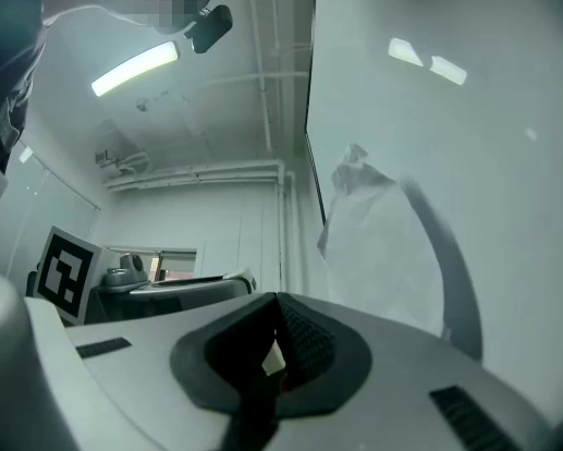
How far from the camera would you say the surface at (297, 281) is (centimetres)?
roughly 183.2 cm
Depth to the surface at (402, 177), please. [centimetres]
roughly 12.0 cm
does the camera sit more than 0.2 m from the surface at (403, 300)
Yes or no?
no
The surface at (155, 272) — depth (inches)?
roughly 83.7 in
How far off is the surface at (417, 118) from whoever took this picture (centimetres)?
roughly 8.7 cm
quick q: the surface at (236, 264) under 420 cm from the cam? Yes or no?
yes
